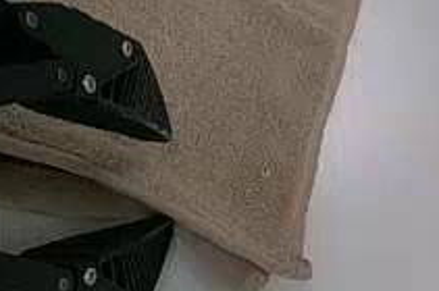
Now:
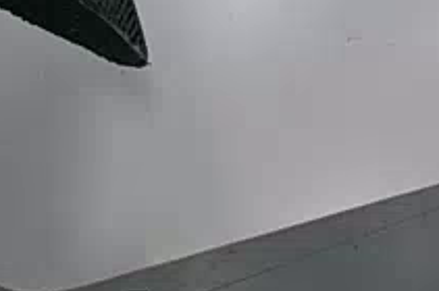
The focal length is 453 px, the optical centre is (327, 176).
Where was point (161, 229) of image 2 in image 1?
out of view
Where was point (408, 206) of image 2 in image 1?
out of view
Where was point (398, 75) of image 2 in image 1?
out of view
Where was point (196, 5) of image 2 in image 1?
[326, 279]
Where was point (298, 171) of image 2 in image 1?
out of view
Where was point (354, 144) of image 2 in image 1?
out of view
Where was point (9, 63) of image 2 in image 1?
out of view
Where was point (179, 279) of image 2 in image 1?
out of view
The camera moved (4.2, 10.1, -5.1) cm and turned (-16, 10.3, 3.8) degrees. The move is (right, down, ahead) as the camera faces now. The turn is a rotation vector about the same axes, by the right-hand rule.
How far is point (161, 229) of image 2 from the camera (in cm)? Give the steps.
Match in image 1: out of view, so can't triangulate
Estimated depth ≈ 23.8 cm
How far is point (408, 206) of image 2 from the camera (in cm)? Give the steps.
Match in image 1: out of view, so can't triangulate
Estimated depth ≈ 166.0 cm
